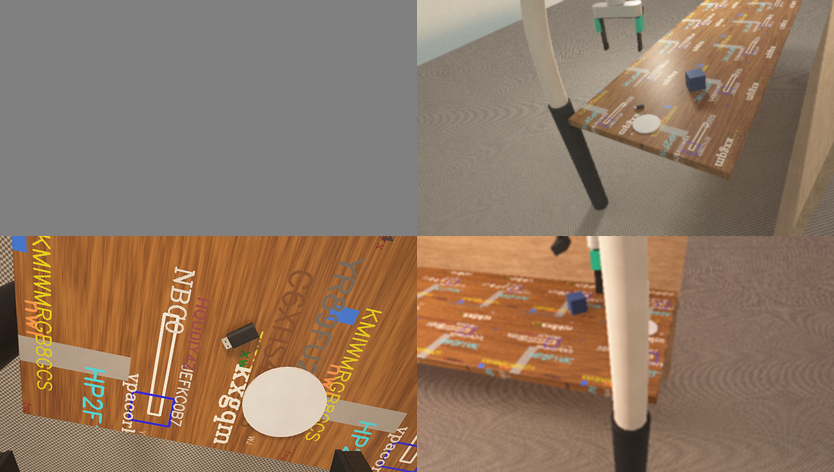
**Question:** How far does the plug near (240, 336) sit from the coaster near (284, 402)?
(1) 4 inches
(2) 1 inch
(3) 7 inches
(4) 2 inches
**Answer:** 1

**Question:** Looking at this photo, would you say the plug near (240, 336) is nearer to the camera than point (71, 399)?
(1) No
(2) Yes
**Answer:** 2

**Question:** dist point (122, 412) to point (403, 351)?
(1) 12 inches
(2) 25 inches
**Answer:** 1

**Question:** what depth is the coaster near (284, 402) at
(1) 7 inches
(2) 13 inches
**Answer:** 2

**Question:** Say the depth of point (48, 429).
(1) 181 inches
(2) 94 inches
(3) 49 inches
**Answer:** 3

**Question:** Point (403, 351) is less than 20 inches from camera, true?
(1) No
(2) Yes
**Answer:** 2

